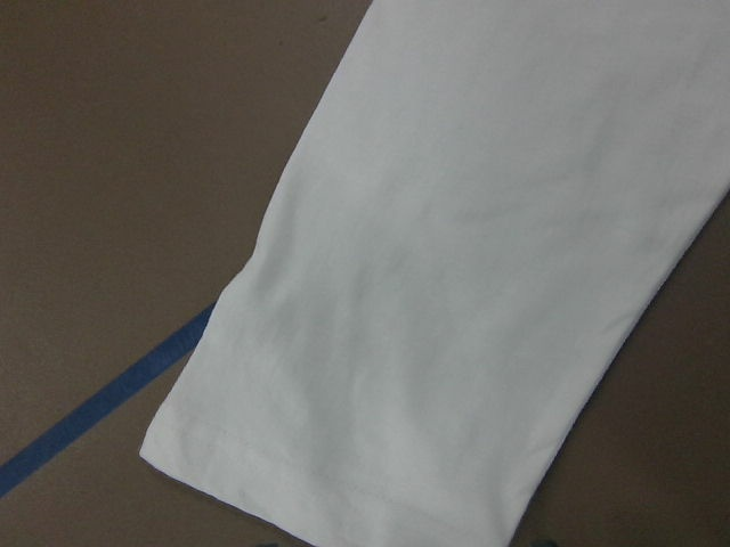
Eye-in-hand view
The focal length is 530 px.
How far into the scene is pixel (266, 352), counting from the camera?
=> I'd estimate 197 mm.
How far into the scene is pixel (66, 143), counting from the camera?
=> I'd estimate 228 mm.
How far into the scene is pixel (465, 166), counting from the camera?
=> I'd estimate 206 mm.
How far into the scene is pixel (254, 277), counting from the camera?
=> I'd estimate 205 mm.
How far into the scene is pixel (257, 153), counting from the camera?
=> I'd estimate 218 mm.
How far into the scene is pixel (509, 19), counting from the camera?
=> I'd estimate 221 mm.
